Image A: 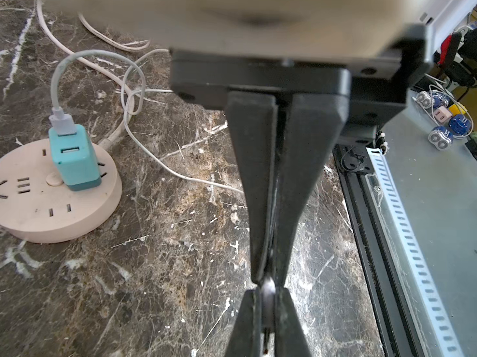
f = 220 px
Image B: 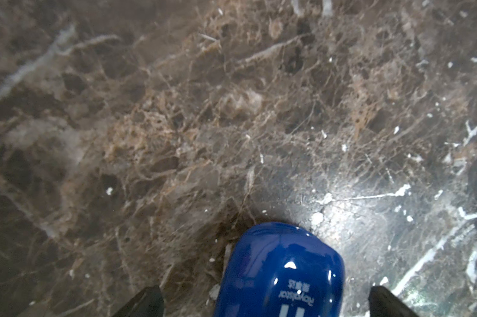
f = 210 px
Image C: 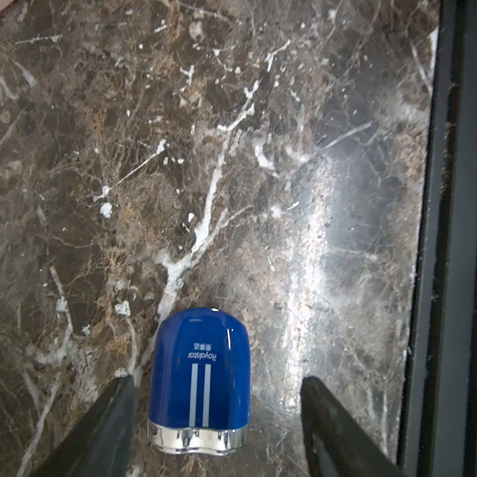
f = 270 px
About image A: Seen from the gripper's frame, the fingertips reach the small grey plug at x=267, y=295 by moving 0.0 cm right, 0.3 cm up and 0.1 cm back.
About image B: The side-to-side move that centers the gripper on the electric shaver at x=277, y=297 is 0.6 cm right.
